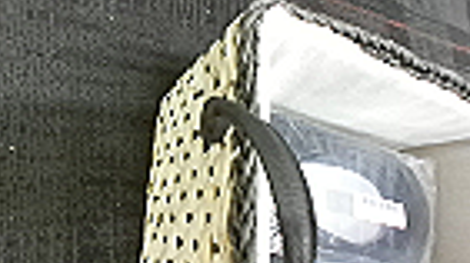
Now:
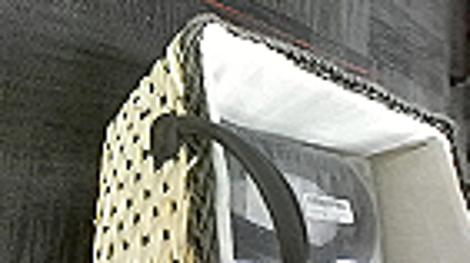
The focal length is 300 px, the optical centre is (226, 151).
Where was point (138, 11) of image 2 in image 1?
[193, 3]
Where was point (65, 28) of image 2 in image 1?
[98, 36]
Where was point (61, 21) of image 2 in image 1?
[92, 27]
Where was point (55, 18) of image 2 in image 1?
[82, 23]
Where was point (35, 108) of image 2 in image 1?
[64, 158]
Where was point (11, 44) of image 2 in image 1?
[23, 68]
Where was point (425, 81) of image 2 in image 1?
out of view
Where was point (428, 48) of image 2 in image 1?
out of view
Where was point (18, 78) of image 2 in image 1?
[36, 116]
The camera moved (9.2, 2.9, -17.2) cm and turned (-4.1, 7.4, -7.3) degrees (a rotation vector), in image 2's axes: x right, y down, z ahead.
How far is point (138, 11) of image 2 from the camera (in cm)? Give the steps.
Match in image 1: (193, 3)
Lens distortion: small
Corrected for the turn = (193, 3) rotated by (4.1, -7.4, 7.3) degrees = (173, -34)
Disparity in y = -34 - 11 = -45 px
Pixels from centre = -34 - 151 = -185 px
Depth = (focal length * move down - pixels from centre * move ahead) / disparity = (300 * 2.9 - (-185) * (-17.2)) / (-45) = (870 - 3182) / (-45) = -2312 / (-45) = 51.4 cm
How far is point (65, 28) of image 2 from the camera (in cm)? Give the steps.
Match in image 1: (98, 36)
Lens distortion: small
Corrected for the turn = (98, 36) rotated by (4.1, -7.4, 7.3) degrees = (63, -18)
Disparity in y = -18 - 28 = -46 px
Pixels from centre = -18 - 151 = -169 px
Depth = (focal length * move down - pixels from centre * move ahead) / disparity = (300 * 2.9 - (-169) * (-17.2)) / (-46) = (870 - 2906.8) / (-46) = -2036.8 / (-46) = 44.3 cm
